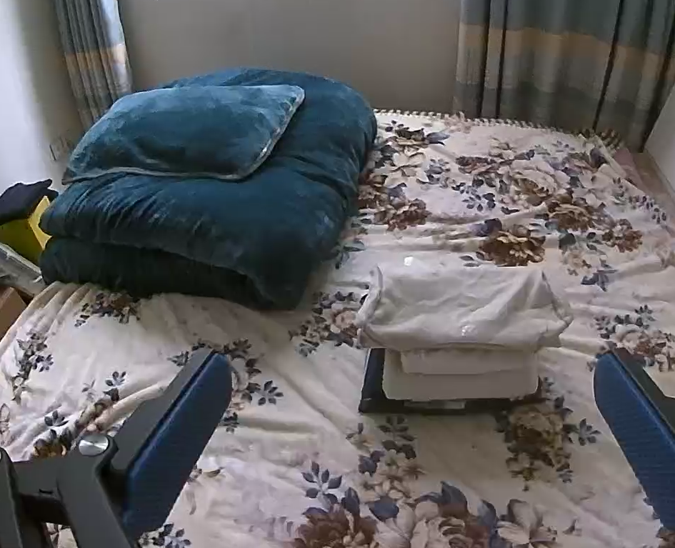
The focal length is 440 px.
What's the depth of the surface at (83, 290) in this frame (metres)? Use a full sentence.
The range from the camera to the surface at (83, 290) is 0.998 m.

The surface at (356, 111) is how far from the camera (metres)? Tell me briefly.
The depth of the surface at (356, 111) is 1.191 m.

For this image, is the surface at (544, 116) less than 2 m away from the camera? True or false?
true

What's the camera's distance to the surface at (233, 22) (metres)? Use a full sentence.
By my estimate, the surface at (233, 22) is 1.617 m from the camera.

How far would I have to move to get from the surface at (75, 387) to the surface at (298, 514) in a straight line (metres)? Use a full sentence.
The distance of the surface at (75, 387) from the surface at (298, 514) is about 0.539 m.

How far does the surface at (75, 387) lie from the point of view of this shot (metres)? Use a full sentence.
Along the camera's viewing axis, the surface at (75, 387) is 0.798 m out.

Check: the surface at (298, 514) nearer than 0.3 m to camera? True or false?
false

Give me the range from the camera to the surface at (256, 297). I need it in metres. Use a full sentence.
From the viewpoint of this photo, the surface at (256, 297) is 0.906 m away.

